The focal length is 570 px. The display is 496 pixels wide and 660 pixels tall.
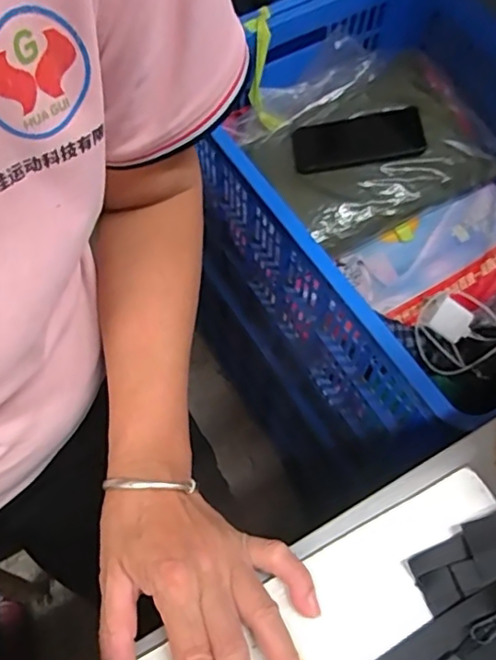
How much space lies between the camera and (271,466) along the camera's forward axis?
3.532 feet

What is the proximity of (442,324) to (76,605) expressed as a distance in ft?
2.518

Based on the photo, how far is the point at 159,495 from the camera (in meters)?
0.329

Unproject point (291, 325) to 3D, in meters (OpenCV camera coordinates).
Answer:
(0.060, -0.003, 0.817)

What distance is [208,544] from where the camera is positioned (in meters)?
0.311

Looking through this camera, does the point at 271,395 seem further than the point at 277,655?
Yes

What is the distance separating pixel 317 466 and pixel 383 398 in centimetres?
30.5

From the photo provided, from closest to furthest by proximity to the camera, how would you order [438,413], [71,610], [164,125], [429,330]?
[164,125] → [438,413] → [429,330] → [71,610]

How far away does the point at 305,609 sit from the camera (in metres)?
0.305

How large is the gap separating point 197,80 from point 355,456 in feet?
1.900

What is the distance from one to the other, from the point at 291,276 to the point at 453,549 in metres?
0.451

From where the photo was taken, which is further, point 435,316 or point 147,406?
point 435,316

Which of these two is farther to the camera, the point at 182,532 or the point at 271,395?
the point at 271,395

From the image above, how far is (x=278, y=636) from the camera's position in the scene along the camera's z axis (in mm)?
290

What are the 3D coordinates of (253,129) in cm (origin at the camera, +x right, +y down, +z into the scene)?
(0.5, -28.4, 87.2)

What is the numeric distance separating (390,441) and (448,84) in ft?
1.679

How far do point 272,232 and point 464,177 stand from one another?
28.8 cm

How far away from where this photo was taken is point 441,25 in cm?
86.6

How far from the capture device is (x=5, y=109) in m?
0.227

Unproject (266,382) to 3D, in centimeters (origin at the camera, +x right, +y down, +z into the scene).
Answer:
(3.2, 9.4, 101.0)

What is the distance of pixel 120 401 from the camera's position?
36.7cm

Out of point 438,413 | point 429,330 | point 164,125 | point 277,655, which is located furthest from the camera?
point 429,330

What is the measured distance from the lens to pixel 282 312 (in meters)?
0.816
